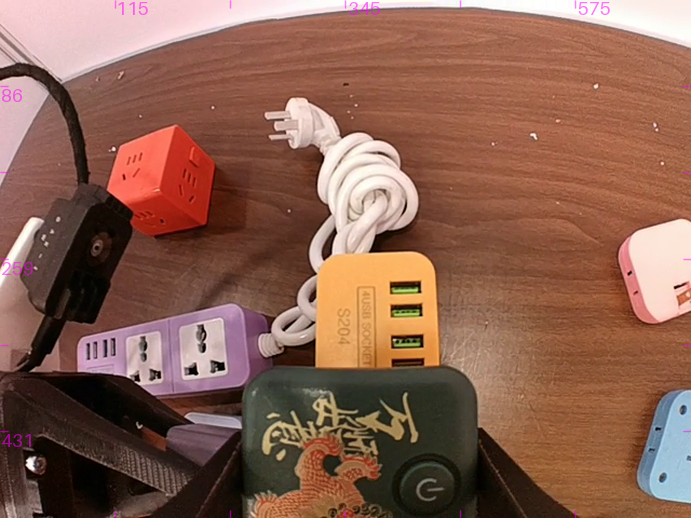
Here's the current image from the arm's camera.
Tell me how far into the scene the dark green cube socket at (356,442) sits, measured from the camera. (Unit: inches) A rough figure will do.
Depth: 3 inches.
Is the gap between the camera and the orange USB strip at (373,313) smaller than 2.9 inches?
No
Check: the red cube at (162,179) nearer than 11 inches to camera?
Yes
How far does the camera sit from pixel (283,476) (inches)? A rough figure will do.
About 3 inches.
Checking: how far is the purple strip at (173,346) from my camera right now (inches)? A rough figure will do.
The camera is 8 inches from the purple strip at (173,346).
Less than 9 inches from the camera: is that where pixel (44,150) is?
No
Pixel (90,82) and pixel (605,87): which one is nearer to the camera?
Pixel (605,87) is closer to the camera.
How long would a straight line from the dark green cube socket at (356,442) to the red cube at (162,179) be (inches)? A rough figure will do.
Around 8 inches.
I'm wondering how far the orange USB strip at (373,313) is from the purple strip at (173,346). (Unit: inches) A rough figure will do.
That's roughly 5 inches.
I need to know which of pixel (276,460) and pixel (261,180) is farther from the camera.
pixel (261,180)
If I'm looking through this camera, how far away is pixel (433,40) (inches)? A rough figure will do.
It's about 11 inches away.
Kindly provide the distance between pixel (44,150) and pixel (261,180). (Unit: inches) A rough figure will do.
Just about 17 inches.
